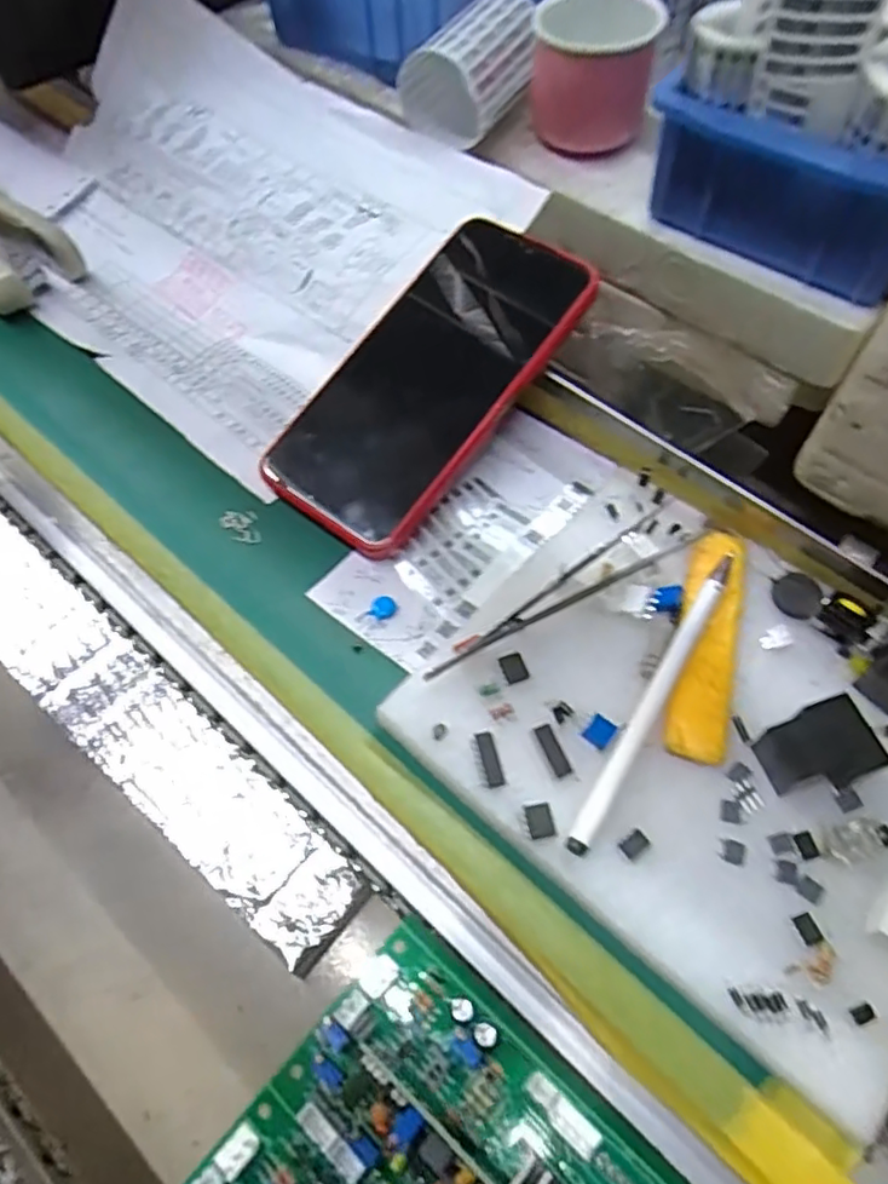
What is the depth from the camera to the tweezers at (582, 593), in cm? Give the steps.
Edges: (425, 680), (693, 530)
Real size across the view ≈ 11.8 cm
Apparent size = √((693 − 425)² + (680 − 530)²) = 307 px
Focal length ≈ 730 px
Depth = focal length × real size ÷ apparent size = 730 × 11.8 ÷ 307 = 28.1 cm
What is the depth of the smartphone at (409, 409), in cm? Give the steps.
Edges: (541, 242), (318, 524)
Real size across the view ≈ 16.0 cm
Apparent size = √((541 − 318)² + (524 − 242)²) = 360 px
Depth = focal length × real size ÷ apparent size = 730 × 16.0 ÷ 360 = 32.4 cm
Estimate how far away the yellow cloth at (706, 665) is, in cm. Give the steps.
Edges: (717, 530), (690, 761)
Real size across the view ≈ 8.7 cm
Apparent size = √((717 − 690)² + (761 − 530)²) = 233 px
Depth = focal length × real size ÷ apparent size = 730 × 8.7 ÷ 233 = 27.3 cm
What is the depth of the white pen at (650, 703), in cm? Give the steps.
Edges: (732, 551), (573, 854)
Real size across the view ≈ 12.2 cm
Apparent size = √((732 − 573)² + (854 − 551)²) = 342 px
Depth = focal length × real size ÷ apparent size = 730 × 12.2 ÷ 342 = 26.0 cm
